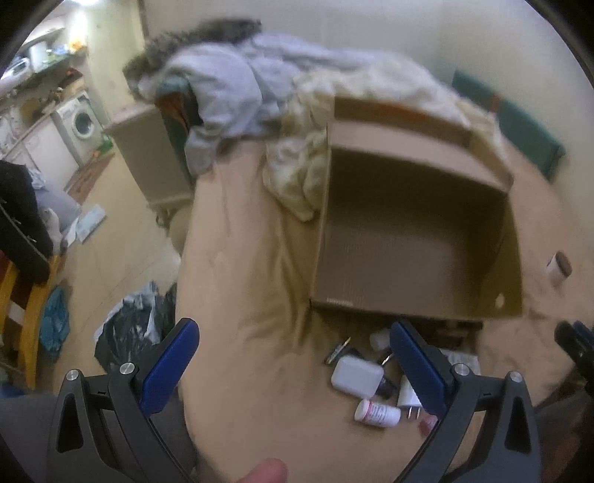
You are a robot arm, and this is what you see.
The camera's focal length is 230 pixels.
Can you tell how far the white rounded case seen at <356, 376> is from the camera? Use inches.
About 8.4 inches.

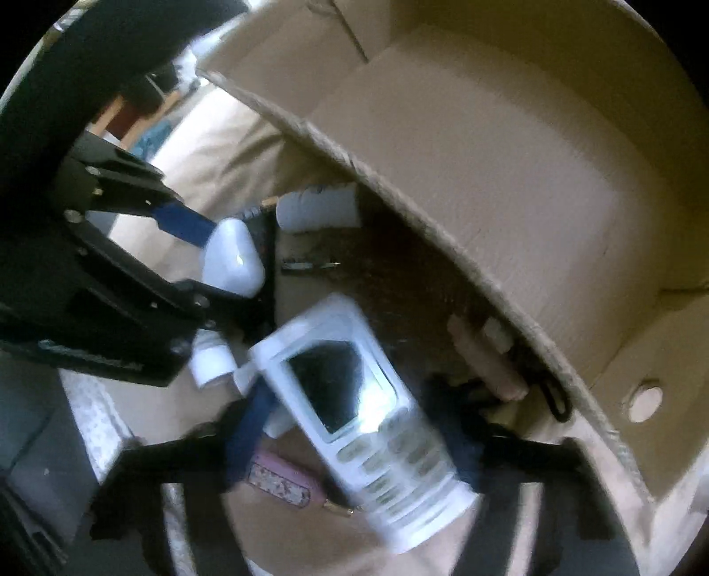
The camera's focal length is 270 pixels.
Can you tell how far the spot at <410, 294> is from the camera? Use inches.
About 5.2 inches.

